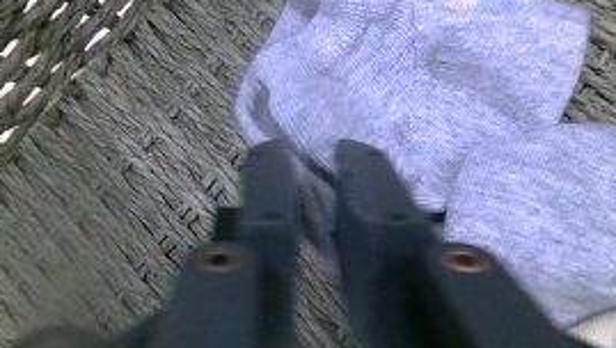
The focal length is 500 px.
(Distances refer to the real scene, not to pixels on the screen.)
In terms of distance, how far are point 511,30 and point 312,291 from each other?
8.3 cm

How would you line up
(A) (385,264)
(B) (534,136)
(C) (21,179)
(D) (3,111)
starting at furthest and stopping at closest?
(C) (21,179) > (D) (3,111) > (B) (534,136) > (A) (385,264)

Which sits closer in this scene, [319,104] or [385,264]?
[385,264]

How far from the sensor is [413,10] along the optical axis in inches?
4.03

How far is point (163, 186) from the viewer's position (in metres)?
0.148

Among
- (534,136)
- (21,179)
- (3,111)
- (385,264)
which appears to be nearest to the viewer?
(385,264)

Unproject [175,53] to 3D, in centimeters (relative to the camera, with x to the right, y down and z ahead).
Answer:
(-4.1, -3.7, 15.0)

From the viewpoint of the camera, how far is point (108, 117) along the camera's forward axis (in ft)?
0.495

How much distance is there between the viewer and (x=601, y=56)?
0.447 ft

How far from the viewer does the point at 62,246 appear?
0.151 metres

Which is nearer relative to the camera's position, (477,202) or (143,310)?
(477,202)

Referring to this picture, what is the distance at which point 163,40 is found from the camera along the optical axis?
0.150m

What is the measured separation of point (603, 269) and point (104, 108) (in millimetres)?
135

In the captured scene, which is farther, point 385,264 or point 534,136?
point 534,136

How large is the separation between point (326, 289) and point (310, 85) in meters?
0.062

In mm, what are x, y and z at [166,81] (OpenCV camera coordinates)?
(-44, -29, 150)

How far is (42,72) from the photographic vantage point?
13.3cm

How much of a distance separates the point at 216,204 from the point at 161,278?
0.090 feet

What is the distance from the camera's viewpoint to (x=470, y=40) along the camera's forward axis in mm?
101

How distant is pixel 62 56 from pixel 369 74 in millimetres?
89

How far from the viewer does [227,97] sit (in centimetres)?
14.7

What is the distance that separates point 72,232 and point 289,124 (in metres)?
0.089

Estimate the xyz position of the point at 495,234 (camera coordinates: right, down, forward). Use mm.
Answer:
(32, 10, 89)
